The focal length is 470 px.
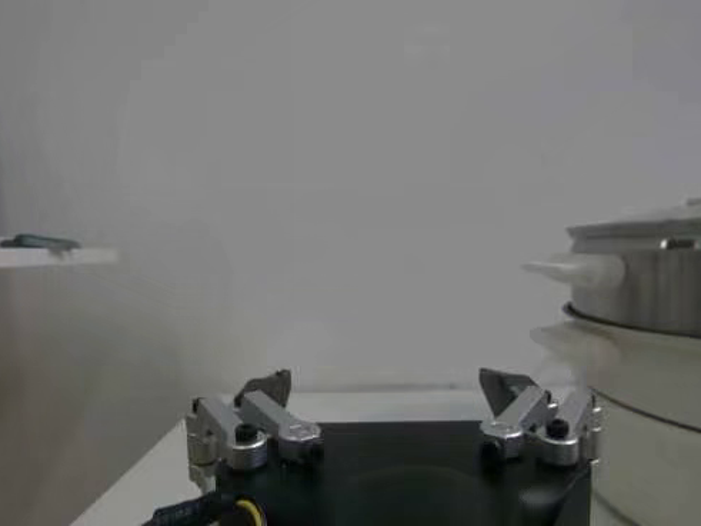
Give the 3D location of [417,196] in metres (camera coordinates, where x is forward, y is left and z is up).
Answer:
(0.672, -0.097, 0.095)

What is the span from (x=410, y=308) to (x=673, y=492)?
41.4 centimetres

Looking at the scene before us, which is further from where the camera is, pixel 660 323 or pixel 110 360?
pixel 110 360

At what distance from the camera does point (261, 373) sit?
0.685 m

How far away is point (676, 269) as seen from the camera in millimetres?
283

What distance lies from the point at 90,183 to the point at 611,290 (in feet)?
2.237

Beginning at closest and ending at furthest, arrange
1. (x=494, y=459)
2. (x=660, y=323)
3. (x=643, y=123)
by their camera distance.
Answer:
(x=494, y=459)
(x=660, y=323)
(x=643, y=123)

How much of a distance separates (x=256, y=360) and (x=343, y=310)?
0.146 m

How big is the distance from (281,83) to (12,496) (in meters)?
0.724

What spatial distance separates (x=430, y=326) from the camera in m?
0.676

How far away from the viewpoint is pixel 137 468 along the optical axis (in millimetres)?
437

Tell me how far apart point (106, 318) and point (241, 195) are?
0.268 m

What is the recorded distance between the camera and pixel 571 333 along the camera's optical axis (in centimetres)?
35.8

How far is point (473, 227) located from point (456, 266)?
60mm

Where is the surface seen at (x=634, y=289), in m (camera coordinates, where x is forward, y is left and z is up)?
(0.309, -0.192, -0.018)

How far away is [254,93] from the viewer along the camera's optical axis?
0.676 meters

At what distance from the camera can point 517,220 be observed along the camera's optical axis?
0.667 metres

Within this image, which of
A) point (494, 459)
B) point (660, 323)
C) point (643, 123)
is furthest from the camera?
point (643, 123)

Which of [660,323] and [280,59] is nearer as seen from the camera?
[660,323]

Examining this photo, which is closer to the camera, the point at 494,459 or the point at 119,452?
the point at 494,459

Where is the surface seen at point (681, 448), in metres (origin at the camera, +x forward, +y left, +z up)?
(0.285, -0.208, -0.116)

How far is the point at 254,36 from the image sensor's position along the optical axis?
26.47 inches

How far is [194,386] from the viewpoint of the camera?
68.8cm
